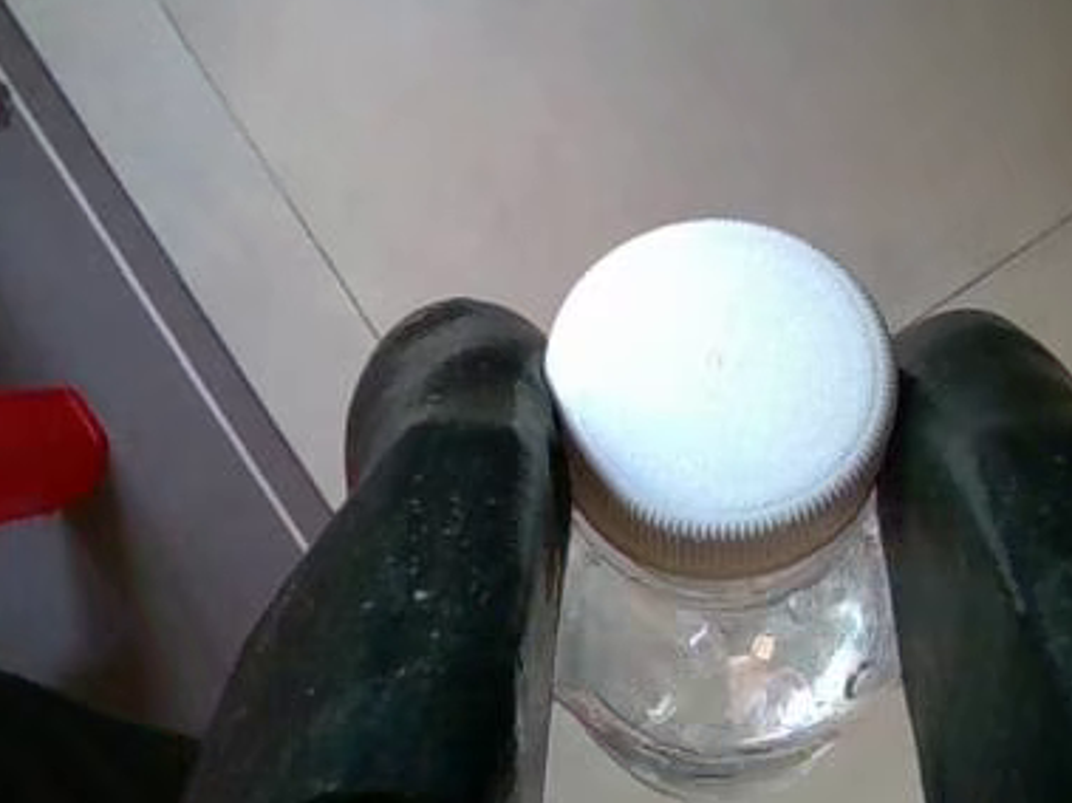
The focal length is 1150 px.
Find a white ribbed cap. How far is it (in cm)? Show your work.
Pixel: (722, 366)
Endpoints: (687, 224), (767, 569)
Size in pixels = √((767 − 687)² + (569 − 224)²) = 354 px
True size ≈ 2.9 cm
Depth = focal length × true size / size in pixels = 1150 × 2.9 / 354 = 9.4 cm
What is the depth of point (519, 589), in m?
0.063
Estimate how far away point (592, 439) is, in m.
0.084
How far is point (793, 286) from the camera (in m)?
0.090
